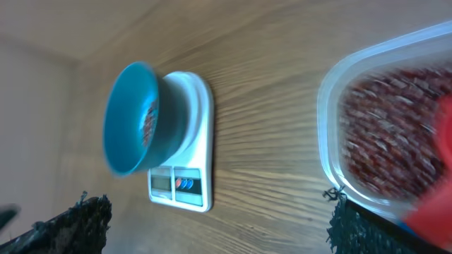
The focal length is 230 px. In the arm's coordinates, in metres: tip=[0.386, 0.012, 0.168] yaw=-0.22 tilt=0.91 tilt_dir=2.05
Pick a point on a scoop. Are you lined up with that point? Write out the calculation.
Scoop: pixel (429, 221)
Where the gripper would land if lowered vertically: (338, 191)
Offset right in the picture: about 0.065 m
Offset up in the picture: about -0.009 m
Picture right, in the arm's axes = (cos(yaw), sin(yaw)) = (cos(-0.22), sin(-0.22)) = (0.976, -0.218)
Picture up, in the arm's axes = (-sin(yaw), cos(yaw)) = (0.218, 0.976)
Move = offset right * picture right + offset up * picture up = 0.065 * (0.976, -0.218) + (-0.009) * (0.218, 0.976) = (0.061, -0.023) m
Goal = tip + move = (0.386, 0.012) + (0.061, -0.023) = (0.447, -0.011) m
Distance to move = sqrt(0.061^2 + (-0.023)^2) = 0.065 m
Lined up (within 0.02 m)? 0.065 >= 0.02, so no
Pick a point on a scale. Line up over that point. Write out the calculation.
Scale: pixel (179, 179)
Where the gripper would land if lowered vertically: (338, 191)
Offset right in the picture: about -0.230 m
Offset up in the picture: about 0.010 m
Picture right, in the arm's axes = (cos(yaw), sin(yaw)) = (cos(-0.22), sin(-0.22)) = (0.976, -0.218)
Picture up, in the arm's axes = (-sin(yaw), cos(yaw)) = (0.218, 0.976)
Move = offset right * picture right + offset up * picture up = -0.230 * (0.976, -0.218) + 0.010 * (0.218, 0.976) = (-0.222, 0.060) m
Goal = tip + move = (0.386, 0.012) + (-0.222, 0.060) = (0.164, 0.072) m
Distance to move = sqrt((-0.222)^2 + 0.060^2) = 0.230 m
Lined up already (within 0.02 m)? 0.230 >= 0.02, so no
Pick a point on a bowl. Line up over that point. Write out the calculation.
Bowl: pixel (134, 155)
Where the gripper would land if lowered vertically: (338, 191)
Offset right in the picture: about -0.298 m
Offset up in the picture: about 0.048 m
Picture right, in the arm's axes = (cos(yaw), sin(yaw)) = (cos(-0.22), sin(-0.22)) = (0.976, -0.218)
Picture up, in the arm's axes = (-sin(yaw), cos(yaw)) = (0.218, 0.976)
Move = offset right * picture right + offset up * picture up = -0.298 * (0.976, -0.218) + 0.048 * (0.218, 0.976) = (-0.280, 0.112) m
Goal = tip + move = (0.386, 0.012) + (-0.280, 0.112) = (0.106, 0.124) m
Distance to move = sqrt((-0.280)^2 + 0.112^2) = 0.302 m
Lined up already (within 0.02 m)? 0.302 >= 0.02, so no
